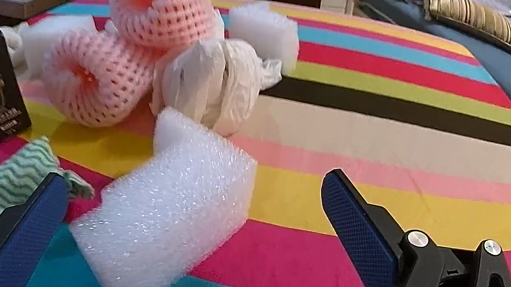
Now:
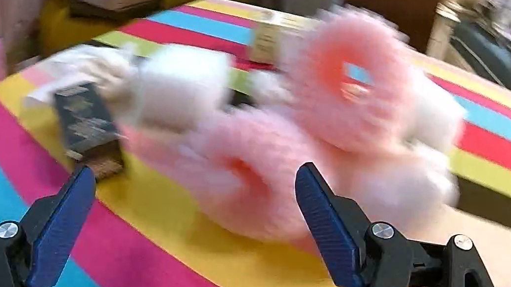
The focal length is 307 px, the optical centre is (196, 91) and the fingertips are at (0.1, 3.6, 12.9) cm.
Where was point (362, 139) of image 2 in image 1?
[156, 32]
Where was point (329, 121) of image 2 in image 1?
[134, 26]
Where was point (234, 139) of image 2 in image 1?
[67, 48]
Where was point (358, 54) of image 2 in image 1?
out of view
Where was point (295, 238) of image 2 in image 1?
[122, 119]
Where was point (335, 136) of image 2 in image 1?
[140, 37]
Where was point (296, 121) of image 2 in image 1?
[114, 34]
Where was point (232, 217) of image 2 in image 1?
[79, 110]
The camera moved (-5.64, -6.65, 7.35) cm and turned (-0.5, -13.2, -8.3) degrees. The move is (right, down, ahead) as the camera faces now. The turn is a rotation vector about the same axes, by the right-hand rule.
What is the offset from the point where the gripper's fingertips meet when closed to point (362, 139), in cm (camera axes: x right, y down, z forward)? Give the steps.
Match in image 1: (156, 32)
Lens distortion: too large to triangulate
Depth ≈ 13.7 cm
Right of the camera ≈ 8.4 cm
Down from the camera ≈ 2.4 cm
Offset = (right, down, depth) − fingertips = (8.4, 2.4, 13.7) − (0.1, 3.6, 12.9) = (8.3, -1.2, 0.8) cm
Is that point where the fingertips would close? no
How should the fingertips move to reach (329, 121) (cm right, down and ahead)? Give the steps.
Match in image 1: (134, 26)
Lens distortion: too large to triangulate
Depth ≈ 14.6 cm
Right of the camera ≈ 6.8 cm
Down from the camera ≈ 1.5 cm
Offset = (right, down, depth) − fingertips = (6.8, 1.5, 14.6) − (0.1, 3.6, 12.9) = (6.7, -2.1, 1.7) cm
Is that point where the fingertips would close? no
